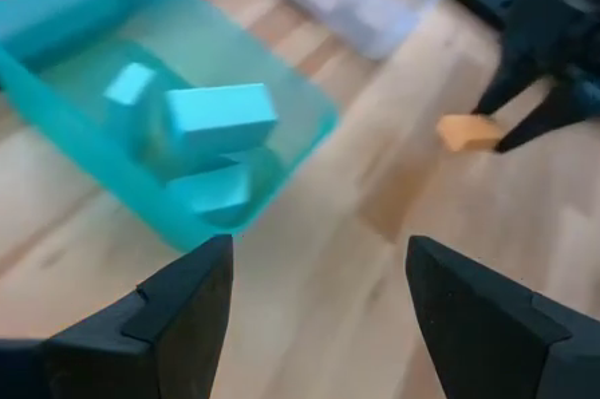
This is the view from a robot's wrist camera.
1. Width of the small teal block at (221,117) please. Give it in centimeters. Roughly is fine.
About 4 centimeters across.
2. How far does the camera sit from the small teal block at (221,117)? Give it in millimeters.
It's 250 millimeters away.
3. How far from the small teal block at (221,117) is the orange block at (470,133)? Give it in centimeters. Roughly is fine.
roughly 20 centimeters
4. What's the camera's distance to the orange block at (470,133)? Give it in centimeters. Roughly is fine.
Estimated at 34 centimeters.
